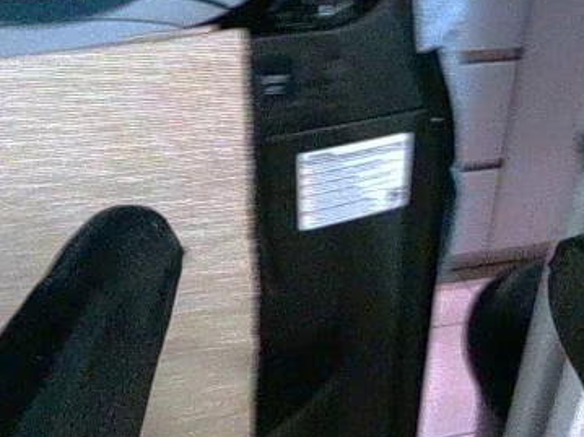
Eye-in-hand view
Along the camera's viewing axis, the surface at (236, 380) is three hundred fifty-seven millimetres out.
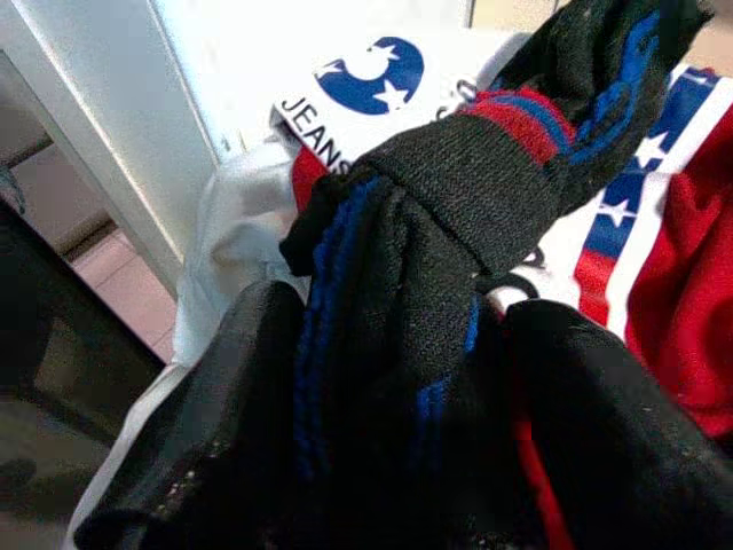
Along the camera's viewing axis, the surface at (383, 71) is one hundred thirty-three millimetres out.
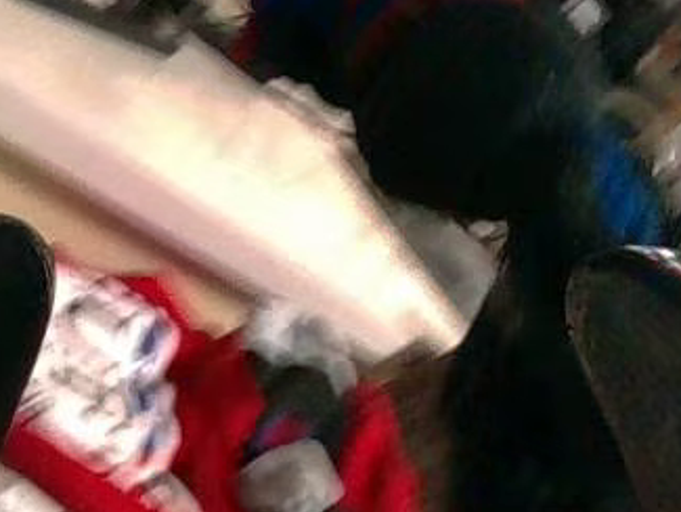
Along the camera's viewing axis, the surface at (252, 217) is six hundred millimetres out.
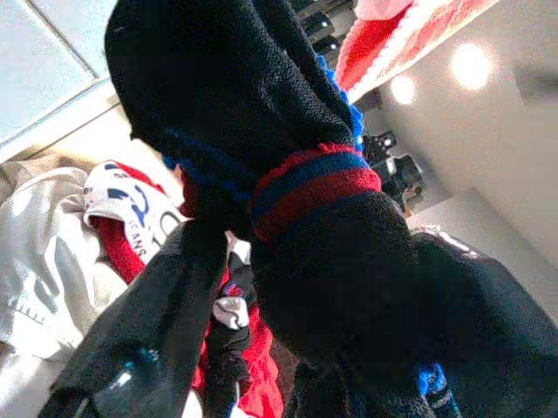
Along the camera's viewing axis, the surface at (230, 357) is three hundred fifty-three millimetres out.
